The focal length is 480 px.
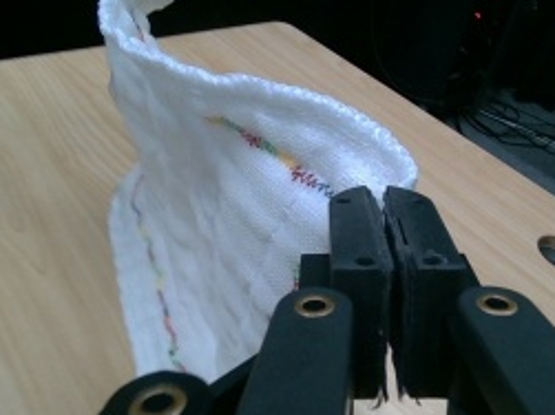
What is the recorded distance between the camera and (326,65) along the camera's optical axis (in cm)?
68.2

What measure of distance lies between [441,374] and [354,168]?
8.0 centimetres

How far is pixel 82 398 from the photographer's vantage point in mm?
305

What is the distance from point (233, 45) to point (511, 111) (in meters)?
1.769

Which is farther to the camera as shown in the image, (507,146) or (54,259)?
(507,146)

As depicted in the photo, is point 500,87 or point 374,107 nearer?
point 374,107

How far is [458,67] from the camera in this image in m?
1.721

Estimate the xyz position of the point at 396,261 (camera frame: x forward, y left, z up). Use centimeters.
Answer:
(8.3, -2.1, -0.9)

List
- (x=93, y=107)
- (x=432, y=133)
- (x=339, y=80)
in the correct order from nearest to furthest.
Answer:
(x=93, y=107), (x=432, y=133), (x=339, y=80)

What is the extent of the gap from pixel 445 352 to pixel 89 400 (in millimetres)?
283

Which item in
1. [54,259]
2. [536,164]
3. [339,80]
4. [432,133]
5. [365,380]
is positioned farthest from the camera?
[536,164]

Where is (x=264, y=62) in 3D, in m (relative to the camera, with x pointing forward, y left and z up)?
(0.659, 0.017, 0.198)

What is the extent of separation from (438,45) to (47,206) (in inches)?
59.77

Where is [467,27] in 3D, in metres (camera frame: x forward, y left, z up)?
(1.536, -0.641, 0.610)

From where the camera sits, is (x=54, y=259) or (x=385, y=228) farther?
(x=54, y=259)

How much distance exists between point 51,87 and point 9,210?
0.636ft

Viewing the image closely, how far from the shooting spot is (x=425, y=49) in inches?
64.95

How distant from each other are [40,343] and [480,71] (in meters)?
1.829

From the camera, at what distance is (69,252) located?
15.16 inches

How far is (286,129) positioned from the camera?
156mm

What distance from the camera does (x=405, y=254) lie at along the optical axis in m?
0.081

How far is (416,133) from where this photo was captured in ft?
1.899

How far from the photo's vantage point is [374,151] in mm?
142
